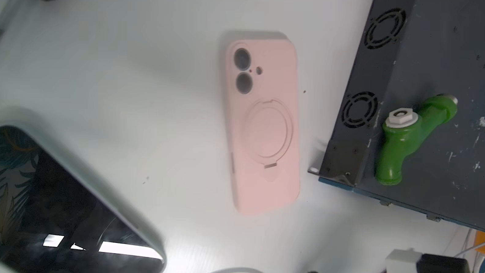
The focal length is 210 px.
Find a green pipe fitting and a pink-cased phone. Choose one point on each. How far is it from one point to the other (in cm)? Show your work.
Green pipe fitting: at (407, 127), depth: about 18.2 cm
Pink-cased phone: at (261, 61), depth: about 17.9 cm
Difference in the image plane: about 14.2 cm
Depth difference = 18.2 - 17.9 = 0.3 cm
Straight-line distance = sqrt(difference in the image plane^2 + depth difference^2) = sqrt(14.2^2 + 0.3^2) = 14.2 cm
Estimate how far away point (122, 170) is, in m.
0.161
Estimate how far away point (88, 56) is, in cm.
14.1
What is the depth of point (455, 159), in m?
0.271
